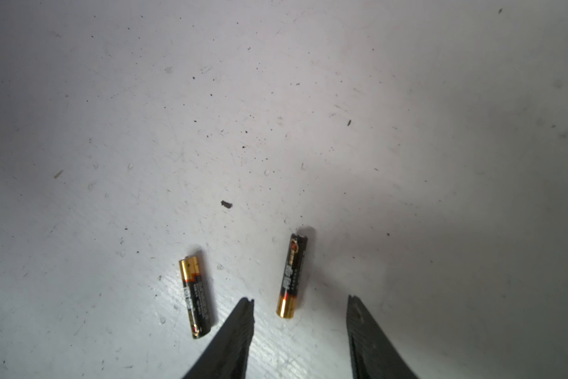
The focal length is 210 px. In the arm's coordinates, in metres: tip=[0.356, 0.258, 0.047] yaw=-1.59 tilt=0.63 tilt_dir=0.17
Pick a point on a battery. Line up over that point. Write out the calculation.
Battery: at (287, 300)
Spot straight below the gripper: (305, 284)
Offset right in the image ~ -0.010 m
Offset up in the image ~ -0.006 m
Image right, in the arm's axes = (cos(yaw), sin(yaw)) = (cos(-1.59), sin(-1.59)) = (-0.019, -1.000)
Image up, in the arm's axes = (-sin(yaw), cos(yaw)) = (1.000, -0.019)
Move = offset right * image right + offset up * image up = -0.010 * (-0.019, -1.000) + (-0.006) * (1.000, -0.019) = (-0.006, 0.010) m
Target = tip + move = (0.356, 0.258) + (-0.006, 0.010) = (0.350, 0.268) m
Length of the move = sqrt((-0.006)**2 + 0.010**2) = 0.012 m
Lined up before moving (within 0.02 m)? 0.012 < 0.02, so yes
